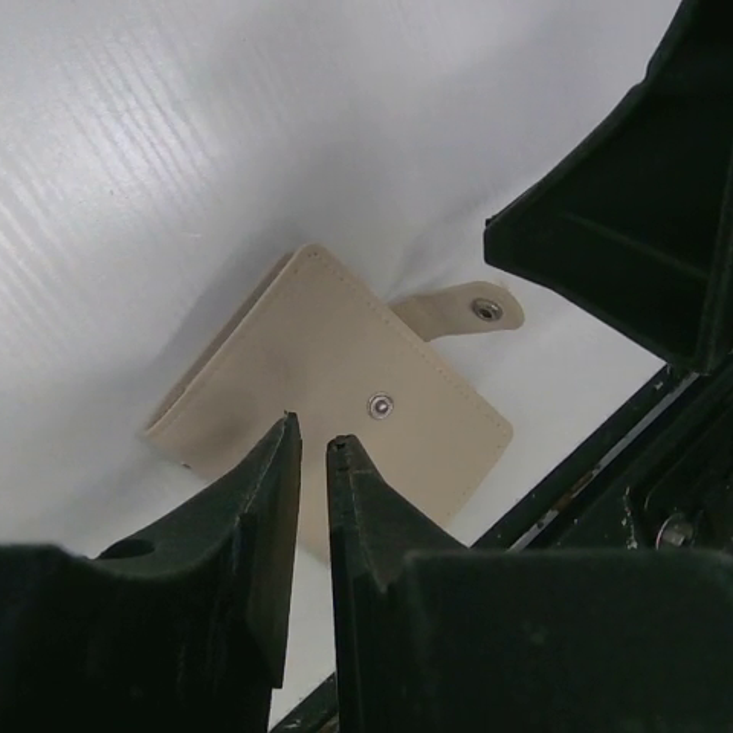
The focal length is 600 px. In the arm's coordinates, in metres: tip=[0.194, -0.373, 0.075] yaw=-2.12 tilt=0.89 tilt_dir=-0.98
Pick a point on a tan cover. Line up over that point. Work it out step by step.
Tan cover: at (313, 344)
Going straight down, the gripper lands at: (258, 425)
Gap right in the picture ~ 0.016 m
Gap up in the picture ~ 0.024 m
Picture right, in the arm's axes = (cos(yaw), sin(yaw)) = (cos(-2.12), sin(-2.12)) = (-0.522, -0.853)
Picture up, in the arm's axes = (-sin(yaw), cos(yaw)) = (0.853, -0.522)
Move = gap right * picture right + gap up * picture up = 0.016 * (-0.522, -0.853) + 0.024 * (0.853, -0.522) = (0.012, -0.026) m
Target = tip + move = (0.194, -0.373) + (0.012, -0.026) = (0.206, -0.399) m
Distance to move = sqrt(0.012**2 + (-0.026)**2) = 0.029 m
Already lined up (within 0.02 m)? 0.029 >= 0.02, so no
